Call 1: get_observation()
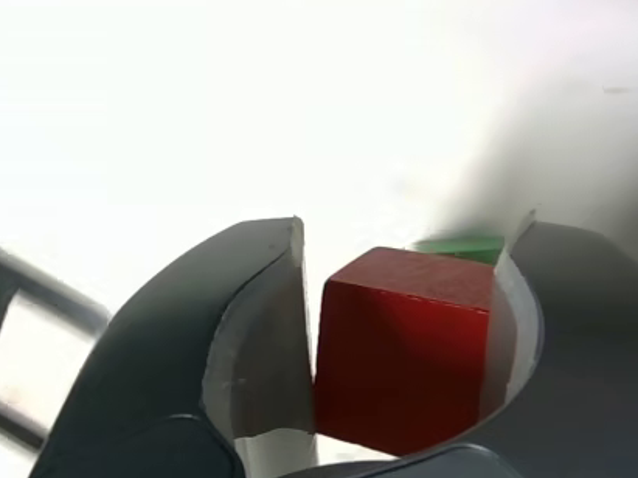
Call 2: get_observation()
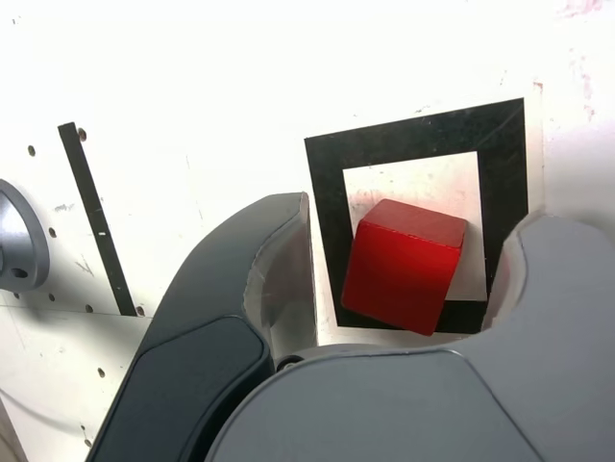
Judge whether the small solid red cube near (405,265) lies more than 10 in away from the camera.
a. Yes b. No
b.
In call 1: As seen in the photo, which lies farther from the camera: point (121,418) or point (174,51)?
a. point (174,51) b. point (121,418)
a.
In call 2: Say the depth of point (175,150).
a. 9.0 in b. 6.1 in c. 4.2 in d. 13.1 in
a.
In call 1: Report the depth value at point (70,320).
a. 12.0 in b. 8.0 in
a.
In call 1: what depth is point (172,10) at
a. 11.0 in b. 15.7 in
a.
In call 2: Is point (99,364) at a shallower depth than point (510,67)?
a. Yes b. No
b.
